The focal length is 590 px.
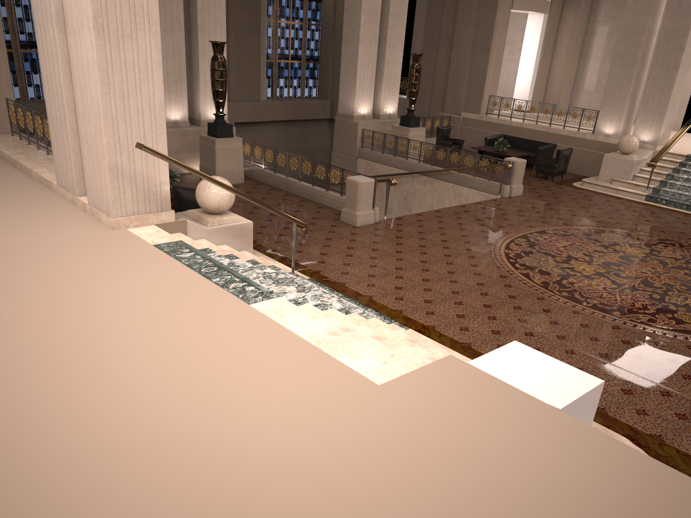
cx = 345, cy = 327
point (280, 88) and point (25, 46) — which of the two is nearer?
point (25, 46)

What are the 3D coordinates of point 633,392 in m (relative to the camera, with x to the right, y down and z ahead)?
(2.95, 0.67, 6.07)

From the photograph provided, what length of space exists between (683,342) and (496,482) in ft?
17.2

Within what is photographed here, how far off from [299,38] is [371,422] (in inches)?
891

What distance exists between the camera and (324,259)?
9030 mm

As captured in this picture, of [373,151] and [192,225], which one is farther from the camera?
[373,151]

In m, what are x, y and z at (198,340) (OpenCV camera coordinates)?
(-1.09, 0.10, 4.39)

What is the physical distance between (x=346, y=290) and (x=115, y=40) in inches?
153

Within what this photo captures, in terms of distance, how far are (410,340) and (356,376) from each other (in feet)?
5.93

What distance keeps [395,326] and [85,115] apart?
4009 mm

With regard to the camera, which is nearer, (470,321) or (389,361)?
(389,361)

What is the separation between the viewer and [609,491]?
3191mm

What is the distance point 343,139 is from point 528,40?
924 centimetres

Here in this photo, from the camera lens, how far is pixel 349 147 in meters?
16.9

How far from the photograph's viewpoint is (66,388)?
12.2 feet

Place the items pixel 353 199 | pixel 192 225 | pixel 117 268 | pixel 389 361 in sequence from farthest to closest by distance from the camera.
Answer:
pixel 353 199 > pixel 192 225 > pixel 117 268 > pixel 389 361

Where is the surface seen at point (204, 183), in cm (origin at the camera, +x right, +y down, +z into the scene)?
(-177, -181, 748)

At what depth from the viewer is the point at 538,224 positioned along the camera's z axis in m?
11.7

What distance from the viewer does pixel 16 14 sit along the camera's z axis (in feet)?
54.6

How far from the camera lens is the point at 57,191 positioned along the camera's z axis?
7647 millimetres

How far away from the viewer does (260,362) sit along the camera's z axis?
4165mm

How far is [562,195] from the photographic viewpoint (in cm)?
1427

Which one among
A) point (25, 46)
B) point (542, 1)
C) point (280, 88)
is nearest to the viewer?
point (25, 46)
